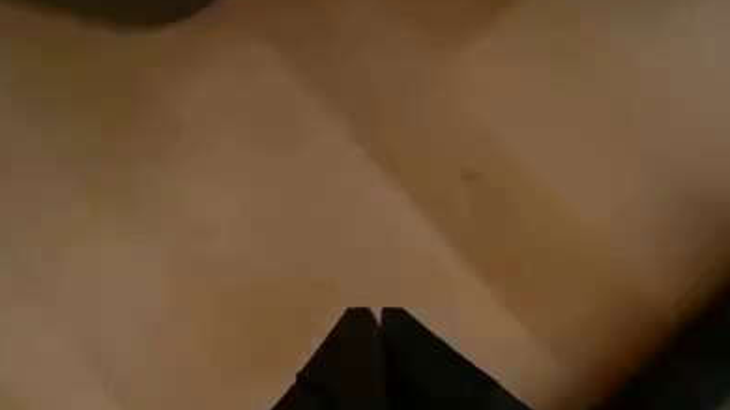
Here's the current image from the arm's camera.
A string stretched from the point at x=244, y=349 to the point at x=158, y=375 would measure 3.3 cm.
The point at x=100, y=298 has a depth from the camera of 21.4 cm.
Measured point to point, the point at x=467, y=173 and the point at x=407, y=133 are 2.7 cm apart.
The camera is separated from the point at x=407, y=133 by 23.2 cm.
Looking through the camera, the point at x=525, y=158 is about 23.8 cm away.
